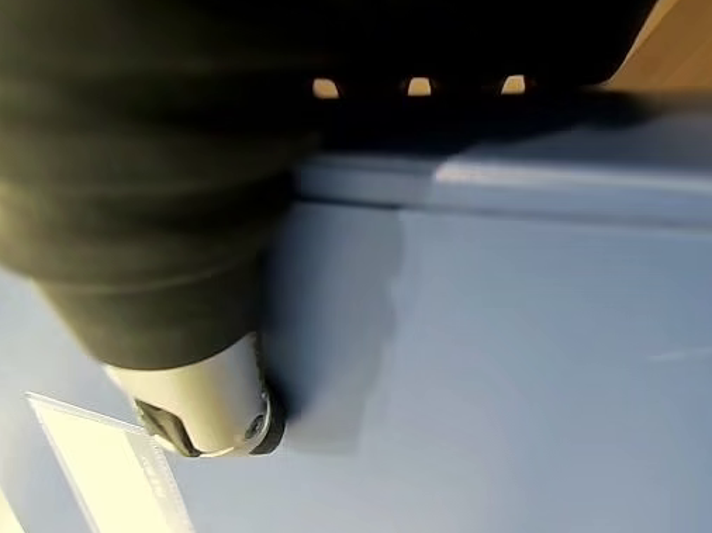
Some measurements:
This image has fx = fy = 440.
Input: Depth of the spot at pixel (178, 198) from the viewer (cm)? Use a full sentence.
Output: The range from the camera to the spot at pixel (178, 198) is 6.4 centimeters.
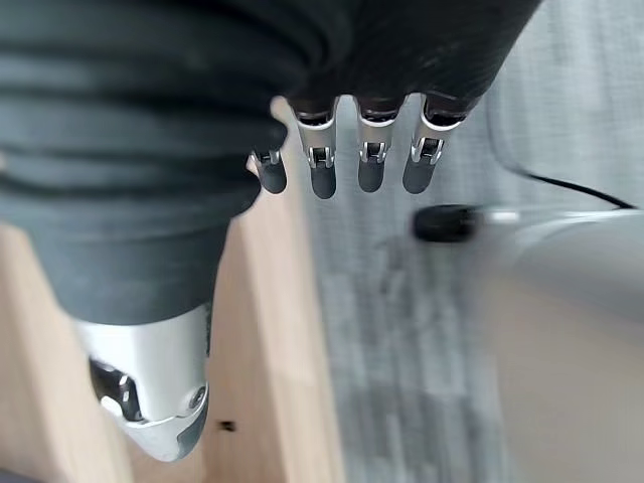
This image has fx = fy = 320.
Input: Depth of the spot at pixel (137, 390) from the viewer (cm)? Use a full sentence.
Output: The range from the camera to the spot at pixel (137, 390) is 5.8 centimeters.
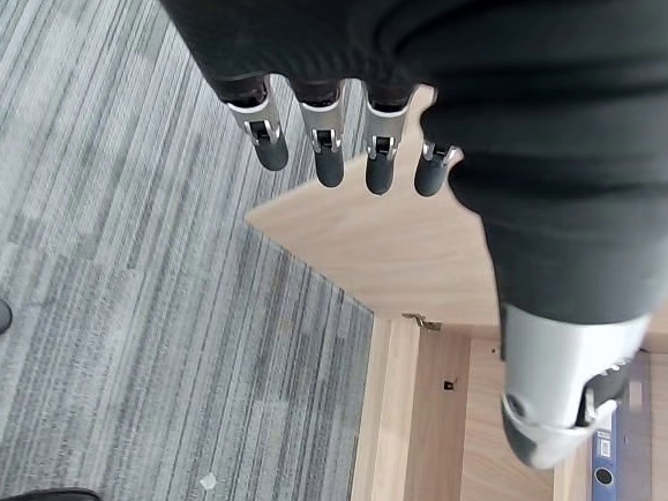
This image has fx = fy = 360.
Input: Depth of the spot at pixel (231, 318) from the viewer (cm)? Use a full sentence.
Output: The range from the camera to the spot at pixel (231, 318) is 65.0 centimeters.
